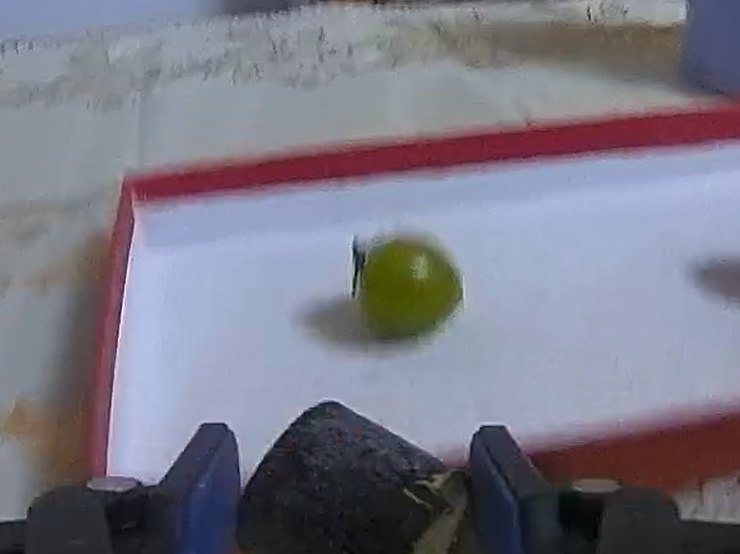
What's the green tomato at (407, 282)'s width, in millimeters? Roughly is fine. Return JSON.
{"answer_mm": 35}
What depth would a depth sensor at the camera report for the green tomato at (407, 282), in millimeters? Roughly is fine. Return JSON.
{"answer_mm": 300}
